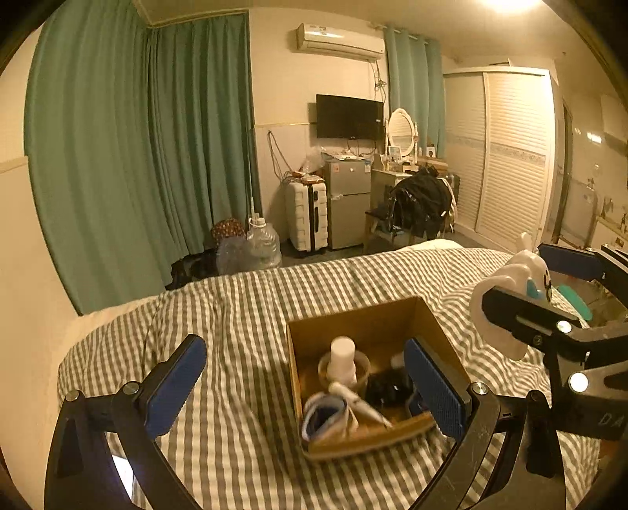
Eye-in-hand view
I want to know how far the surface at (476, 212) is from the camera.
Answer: 2.18 meters.
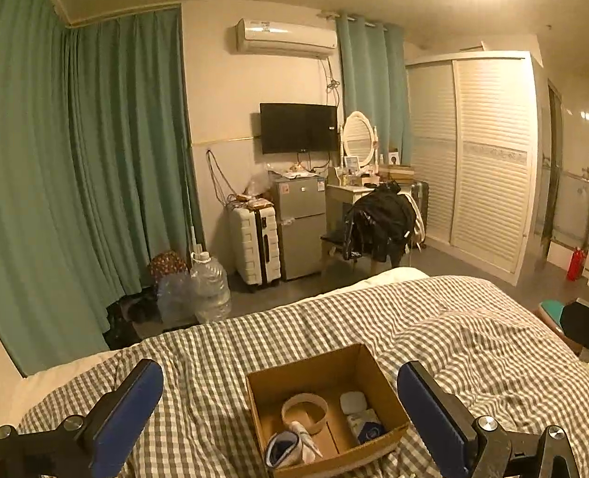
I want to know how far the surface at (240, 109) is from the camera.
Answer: 2.16 meters.
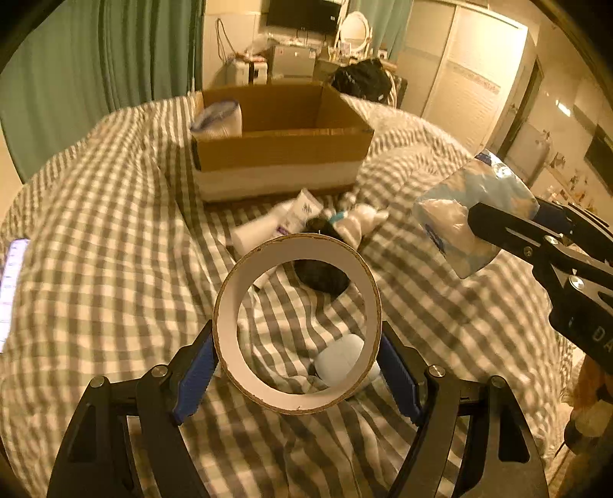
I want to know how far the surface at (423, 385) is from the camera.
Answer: 0.07 meters.
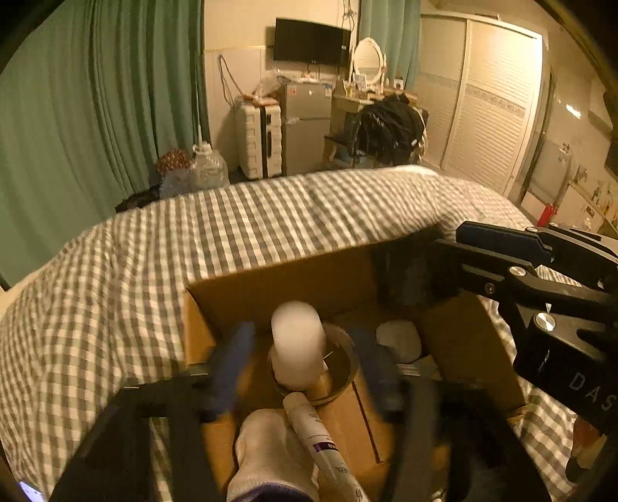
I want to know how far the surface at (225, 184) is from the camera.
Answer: 1.45 meters.
